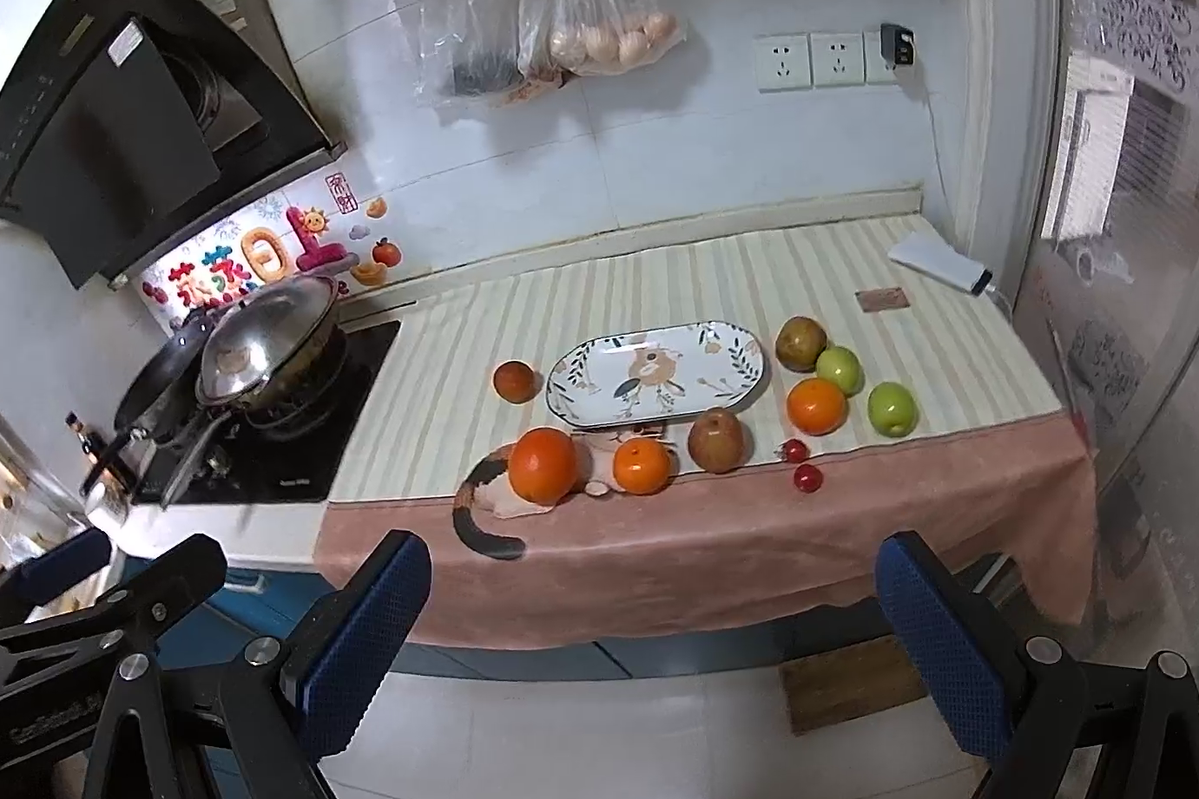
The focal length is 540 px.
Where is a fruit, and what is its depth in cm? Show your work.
Position in the image: (543, 467)
Opposite edges: (542, 427), (542, 504)
Size in pixels = 504 - 427 = 77 px
Physical size ≈ 8.4 cm
Distance from the camera = focal length × physical size / size in pixels = 540 × 8.4 / 77 = 58.9 cm
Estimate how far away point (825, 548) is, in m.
0.54
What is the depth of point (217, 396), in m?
0.64
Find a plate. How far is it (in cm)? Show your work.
Position in the image: (688, 369)
Opposite edges: (546, 392), (764, 358)
Size in pixels = √((764 - 546)² + (392 - 358)²) = 221 px
Physical size ≈ 27.9 cm
Distance from the camera = focal length × physical size / size in pixels = 540 × 27.9 / 221 = 68.2 cm
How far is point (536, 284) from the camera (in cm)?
91.3
